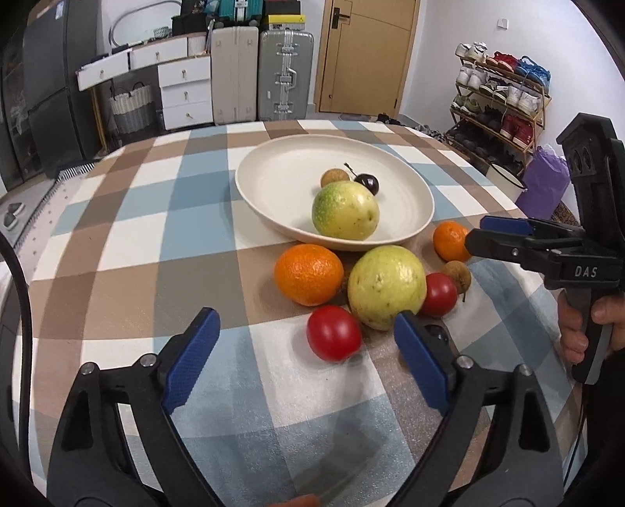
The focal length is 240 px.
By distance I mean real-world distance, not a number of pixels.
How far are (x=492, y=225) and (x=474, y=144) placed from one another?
4.950 ft

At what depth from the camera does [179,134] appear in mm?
336

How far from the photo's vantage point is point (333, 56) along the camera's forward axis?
1.60 meters

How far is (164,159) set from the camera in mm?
273

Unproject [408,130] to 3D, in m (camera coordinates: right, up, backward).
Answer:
(0.236, 0.263, -0.471)

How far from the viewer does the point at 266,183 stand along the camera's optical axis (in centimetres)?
23.4

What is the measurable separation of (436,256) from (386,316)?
113 millimetres

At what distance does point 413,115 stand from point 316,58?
3.616ft

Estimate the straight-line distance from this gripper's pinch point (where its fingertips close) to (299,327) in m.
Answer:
0.02

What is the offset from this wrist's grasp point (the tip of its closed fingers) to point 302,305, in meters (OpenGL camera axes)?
(-0.002, -0.005, -0.020)

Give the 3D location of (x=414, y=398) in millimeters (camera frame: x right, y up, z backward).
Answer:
(64, -92, -109)

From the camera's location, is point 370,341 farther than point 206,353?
Yes

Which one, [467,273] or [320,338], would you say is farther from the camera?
[467,273]

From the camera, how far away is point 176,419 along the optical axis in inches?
3.50

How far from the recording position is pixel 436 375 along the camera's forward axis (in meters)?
0.06

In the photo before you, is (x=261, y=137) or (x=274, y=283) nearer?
(x=274, y=283)

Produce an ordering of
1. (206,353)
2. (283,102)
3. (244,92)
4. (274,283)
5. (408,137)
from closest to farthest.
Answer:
(206,353) < (274,283) < (408,137) < (244,92) < (283,102)

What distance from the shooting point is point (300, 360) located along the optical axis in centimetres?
12.5

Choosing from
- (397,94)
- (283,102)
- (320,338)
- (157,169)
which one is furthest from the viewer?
(397,94)

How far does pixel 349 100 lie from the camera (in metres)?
1.95

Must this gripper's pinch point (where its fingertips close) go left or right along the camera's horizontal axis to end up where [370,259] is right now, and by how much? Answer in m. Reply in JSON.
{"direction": "right", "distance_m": 0.035}

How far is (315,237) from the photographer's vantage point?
15.5cm

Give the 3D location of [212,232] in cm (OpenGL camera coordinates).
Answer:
(-7.7, 1.0, -18.7)

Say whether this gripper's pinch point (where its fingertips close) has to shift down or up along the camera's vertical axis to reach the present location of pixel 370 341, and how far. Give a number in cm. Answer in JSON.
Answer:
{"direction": "down", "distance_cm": 2.5}

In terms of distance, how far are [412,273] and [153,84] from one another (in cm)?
200.3

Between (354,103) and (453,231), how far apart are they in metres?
2.29

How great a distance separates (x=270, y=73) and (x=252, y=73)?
4.60 inches
